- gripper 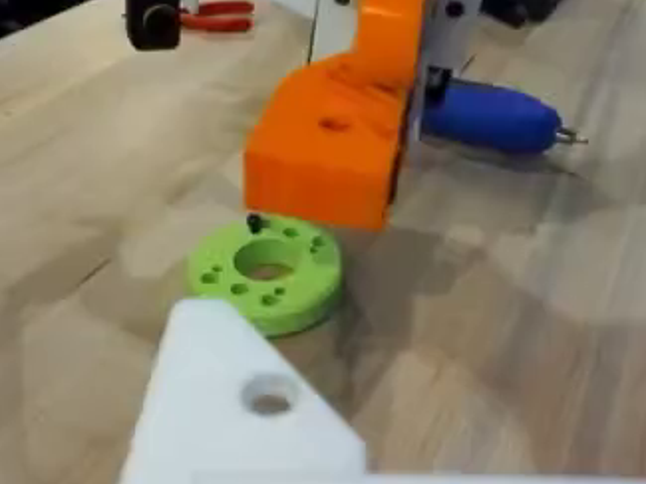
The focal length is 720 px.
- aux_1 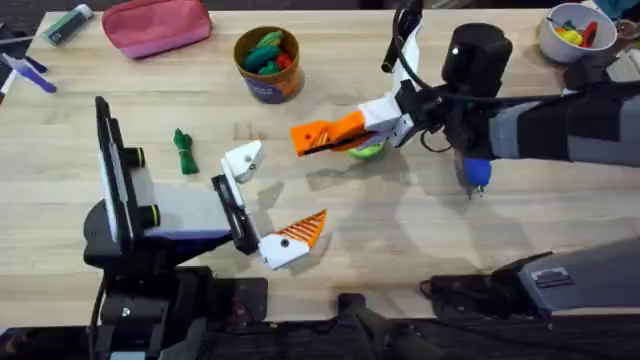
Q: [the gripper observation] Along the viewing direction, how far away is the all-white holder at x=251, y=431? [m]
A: 0.128 m
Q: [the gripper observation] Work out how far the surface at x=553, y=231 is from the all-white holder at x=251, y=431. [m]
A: 0.384 m
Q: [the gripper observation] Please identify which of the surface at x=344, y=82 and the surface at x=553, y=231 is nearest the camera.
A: The surface at x=344, y=82
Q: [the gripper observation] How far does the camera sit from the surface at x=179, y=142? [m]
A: 0.562 m
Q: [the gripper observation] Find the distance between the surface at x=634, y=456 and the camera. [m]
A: 0.335 m
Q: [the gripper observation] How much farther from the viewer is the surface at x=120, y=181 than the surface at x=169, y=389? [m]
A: 0.382 m
